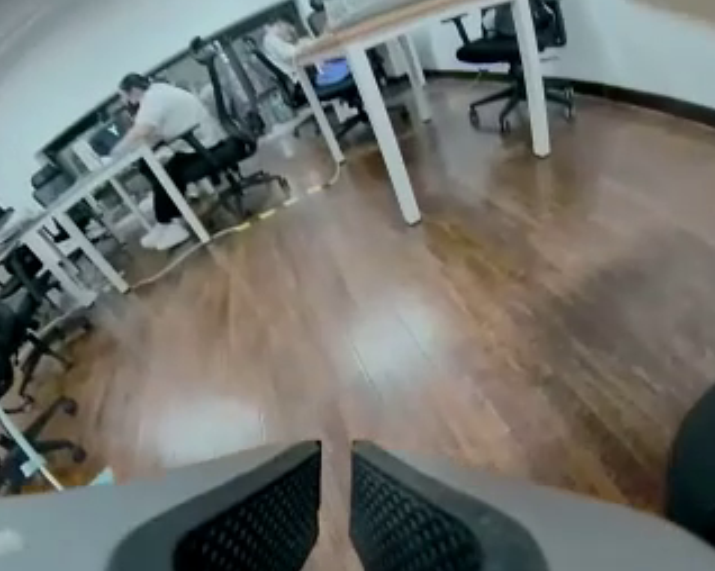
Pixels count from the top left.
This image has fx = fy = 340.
Can you see whether the point at (351, 5) or the point at (284, 61) is farther from the camera?

The point at (284, 61)

Can you see whether the point at (41, 194) or the point at (572, 52) is farther from the camera?

The point at (41, 194)

Can you see whether the point at (401, 106) or the point at (261, 219) is farther from the camera?

The point at (401, 106)

